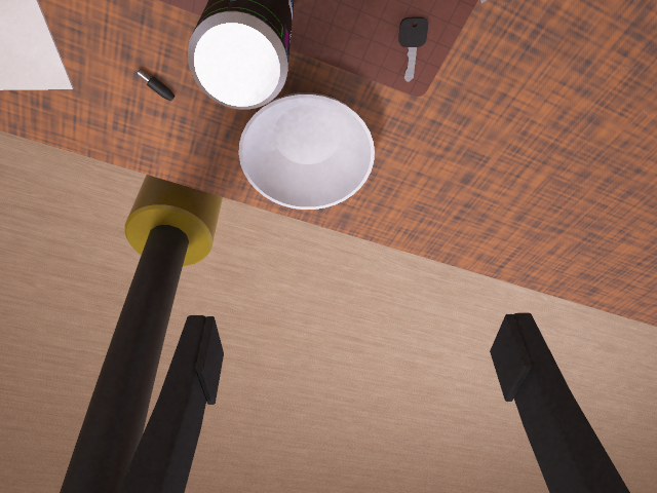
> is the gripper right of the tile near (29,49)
Yes
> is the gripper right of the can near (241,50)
Yes
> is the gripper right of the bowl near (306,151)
Yes
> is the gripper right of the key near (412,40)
No
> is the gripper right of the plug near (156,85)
Yes
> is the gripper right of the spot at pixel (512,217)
No
